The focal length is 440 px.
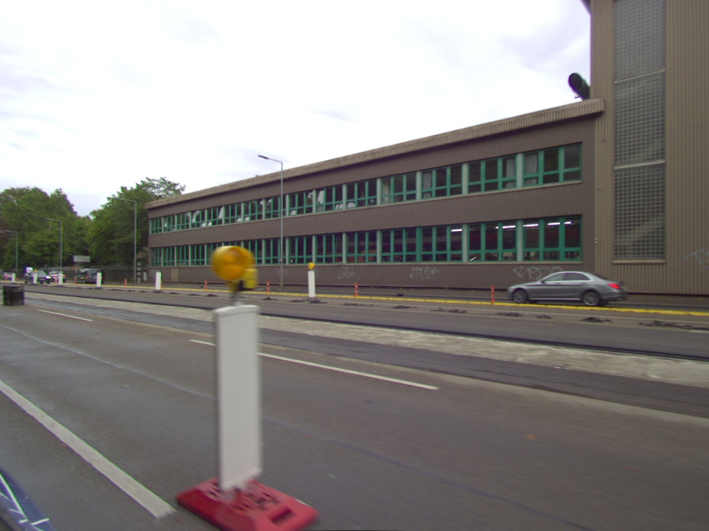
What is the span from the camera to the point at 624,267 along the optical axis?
2267cm

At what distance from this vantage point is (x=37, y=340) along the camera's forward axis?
1012cm

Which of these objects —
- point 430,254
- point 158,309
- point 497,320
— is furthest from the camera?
point 430,254

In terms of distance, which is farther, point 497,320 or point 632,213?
point 632,213

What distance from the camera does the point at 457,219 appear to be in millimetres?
29007

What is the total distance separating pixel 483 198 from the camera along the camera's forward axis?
91.4ft

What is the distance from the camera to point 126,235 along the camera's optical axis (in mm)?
60952

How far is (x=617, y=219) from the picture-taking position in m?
23.1

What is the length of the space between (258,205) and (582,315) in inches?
1424

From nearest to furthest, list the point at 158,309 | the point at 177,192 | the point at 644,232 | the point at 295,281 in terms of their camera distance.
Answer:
the point at 158,309
the point at 644,232
the point at 295,281
the point at 177,192

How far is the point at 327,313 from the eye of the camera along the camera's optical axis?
13.7 metres

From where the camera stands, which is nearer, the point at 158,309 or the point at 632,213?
the point at 158,309

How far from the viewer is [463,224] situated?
94.5 ft

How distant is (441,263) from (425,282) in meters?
1.69

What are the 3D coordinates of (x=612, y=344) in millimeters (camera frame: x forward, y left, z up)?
(7975, -4644, -1385)

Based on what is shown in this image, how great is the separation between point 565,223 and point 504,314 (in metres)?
14.2

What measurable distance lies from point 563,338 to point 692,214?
17472 millimetres

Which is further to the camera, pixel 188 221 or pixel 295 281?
pixel 188 221

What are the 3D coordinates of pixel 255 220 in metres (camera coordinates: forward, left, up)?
(44.12, 9.86, 4.39)

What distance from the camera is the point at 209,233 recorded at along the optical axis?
4969 centimetres

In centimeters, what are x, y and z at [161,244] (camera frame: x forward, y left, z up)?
(5732, 2501, 272)

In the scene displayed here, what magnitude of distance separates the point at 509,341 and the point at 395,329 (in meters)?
2.82

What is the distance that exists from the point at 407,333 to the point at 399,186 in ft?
86.8
